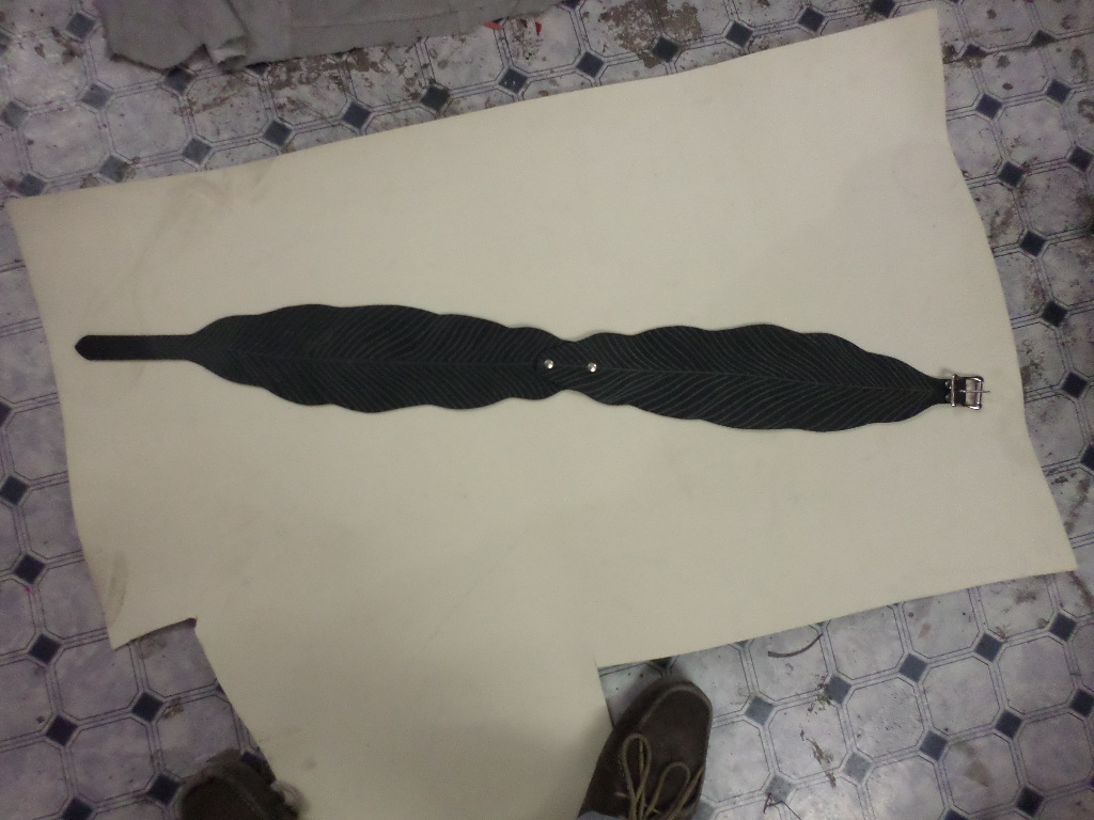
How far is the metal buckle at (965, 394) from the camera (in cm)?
102.0
